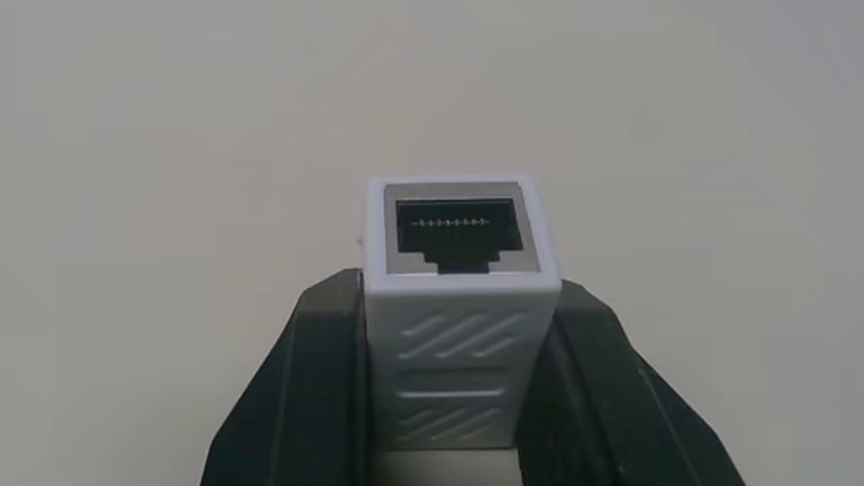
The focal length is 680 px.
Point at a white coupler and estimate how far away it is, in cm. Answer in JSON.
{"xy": [453, 312], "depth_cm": 7.3}
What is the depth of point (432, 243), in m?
0.074
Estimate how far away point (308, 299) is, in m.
0.079
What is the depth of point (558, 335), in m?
0.074
